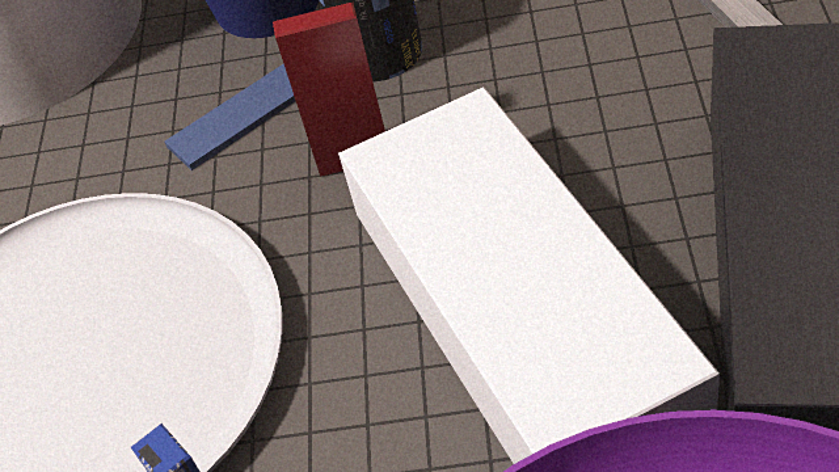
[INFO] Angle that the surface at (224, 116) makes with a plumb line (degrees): 90
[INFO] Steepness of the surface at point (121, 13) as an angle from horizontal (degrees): 90
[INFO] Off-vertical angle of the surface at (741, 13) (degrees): 90
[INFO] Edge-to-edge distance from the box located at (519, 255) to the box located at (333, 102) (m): 0.02
